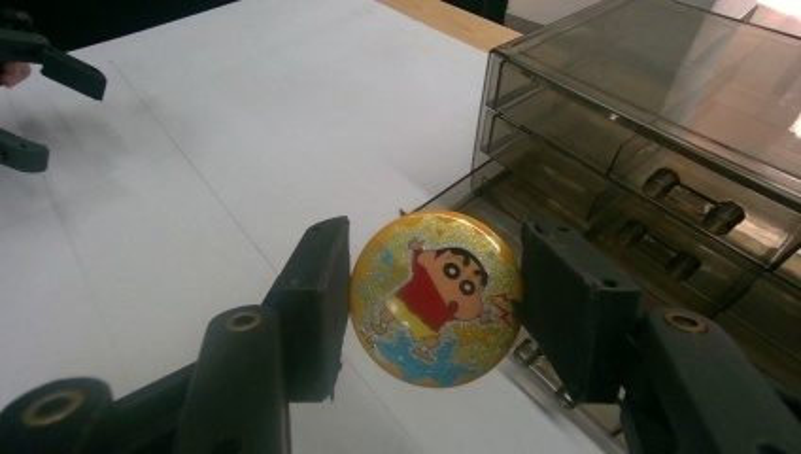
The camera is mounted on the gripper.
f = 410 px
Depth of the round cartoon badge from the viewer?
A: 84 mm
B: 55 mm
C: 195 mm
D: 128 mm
A
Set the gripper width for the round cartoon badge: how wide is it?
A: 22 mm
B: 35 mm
B
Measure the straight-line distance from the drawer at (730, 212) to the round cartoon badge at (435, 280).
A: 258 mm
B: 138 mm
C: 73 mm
B
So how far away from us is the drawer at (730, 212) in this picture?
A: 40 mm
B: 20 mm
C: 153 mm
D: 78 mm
C
